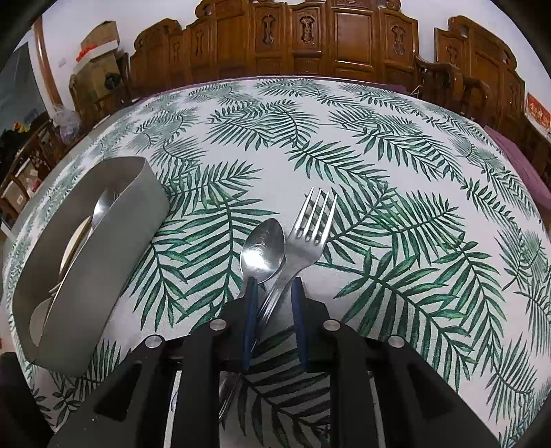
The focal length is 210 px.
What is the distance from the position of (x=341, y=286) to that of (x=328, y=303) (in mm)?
15

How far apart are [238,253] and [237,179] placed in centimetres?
8.5

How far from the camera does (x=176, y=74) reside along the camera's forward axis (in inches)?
42.62

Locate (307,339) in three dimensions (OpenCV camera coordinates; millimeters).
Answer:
(13, 42, 75)

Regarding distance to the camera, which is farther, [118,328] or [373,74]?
[373,74]

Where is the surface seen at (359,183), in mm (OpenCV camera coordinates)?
(79, -45, 183)

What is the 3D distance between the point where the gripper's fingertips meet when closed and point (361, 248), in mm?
68

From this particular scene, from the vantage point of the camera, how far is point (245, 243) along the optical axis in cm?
14.3

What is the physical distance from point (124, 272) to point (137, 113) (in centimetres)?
62.1

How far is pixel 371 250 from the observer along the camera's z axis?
5.55 inches

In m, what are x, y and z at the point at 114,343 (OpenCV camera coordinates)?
(-0.121, 0.084, 0.110)

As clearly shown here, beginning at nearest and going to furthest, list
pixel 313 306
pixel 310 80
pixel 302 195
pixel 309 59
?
1. pixel 313 306
2. pixel 302 195
3. pixel 310 80
4. pixel 309 59

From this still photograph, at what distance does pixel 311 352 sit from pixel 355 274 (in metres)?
0.076

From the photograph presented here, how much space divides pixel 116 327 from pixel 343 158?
26.3cm

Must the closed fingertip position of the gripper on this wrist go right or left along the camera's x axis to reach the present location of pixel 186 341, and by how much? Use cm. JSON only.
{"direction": "left", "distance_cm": 3.4}

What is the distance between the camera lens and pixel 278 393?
0.304 feet

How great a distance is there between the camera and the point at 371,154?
0.209 metres

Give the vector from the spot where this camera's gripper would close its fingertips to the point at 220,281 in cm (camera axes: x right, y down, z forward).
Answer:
(-3.8, -0.4, 0.9)

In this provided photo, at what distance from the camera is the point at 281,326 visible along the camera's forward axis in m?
0.117

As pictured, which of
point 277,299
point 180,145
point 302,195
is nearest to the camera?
point 277,299

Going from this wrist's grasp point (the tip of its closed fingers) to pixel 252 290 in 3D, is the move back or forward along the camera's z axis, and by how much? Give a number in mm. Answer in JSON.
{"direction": "back", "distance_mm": 20}

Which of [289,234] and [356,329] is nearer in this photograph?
[356,329]

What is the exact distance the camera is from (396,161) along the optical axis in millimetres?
201

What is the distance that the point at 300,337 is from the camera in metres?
0.078

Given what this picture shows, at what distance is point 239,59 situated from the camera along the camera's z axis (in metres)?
0.928

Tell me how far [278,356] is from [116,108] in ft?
6.629

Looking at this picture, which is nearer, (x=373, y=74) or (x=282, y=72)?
(x=373, y=74)
